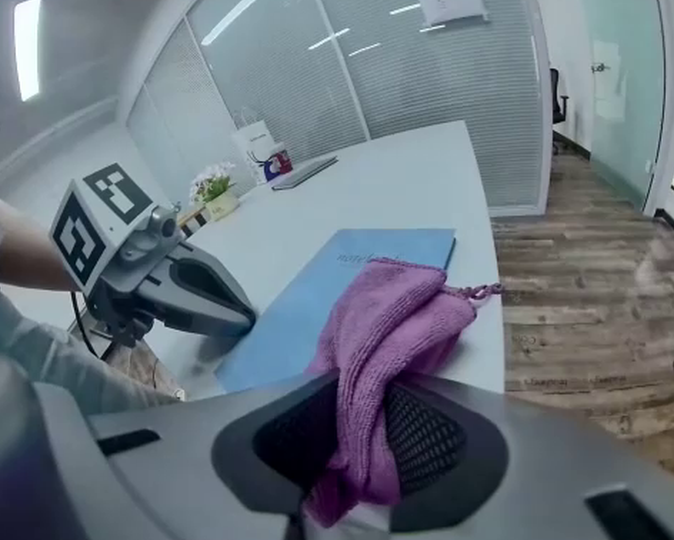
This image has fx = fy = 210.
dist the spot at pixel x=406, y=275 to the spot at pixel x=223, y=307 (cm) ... 16.2
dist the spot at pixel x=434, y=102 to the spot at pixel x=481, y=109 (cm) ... 27.2
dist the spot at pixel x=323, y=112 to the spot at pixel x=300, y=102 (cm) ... 18.7
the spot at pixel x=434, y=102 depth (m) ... 0.962
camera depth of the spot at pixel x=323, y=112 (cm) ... 125.9
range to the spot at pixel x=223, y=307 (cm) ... 18.7
